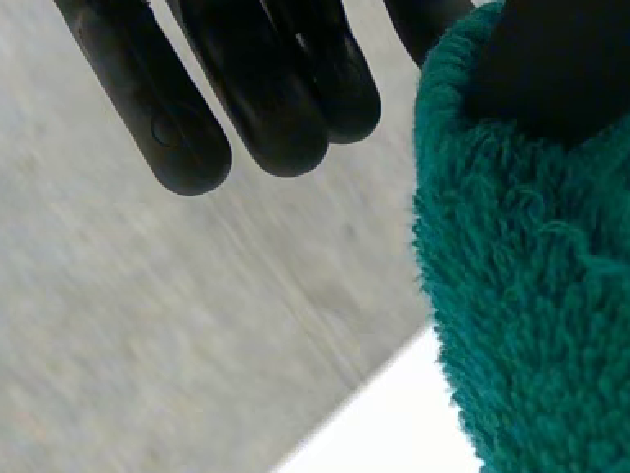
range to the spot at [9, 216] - 64.1 centimeters
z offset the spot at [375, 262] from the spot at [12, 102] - 11.3 centimeters
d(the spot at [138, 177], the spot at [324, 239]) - 21.4 centimeters
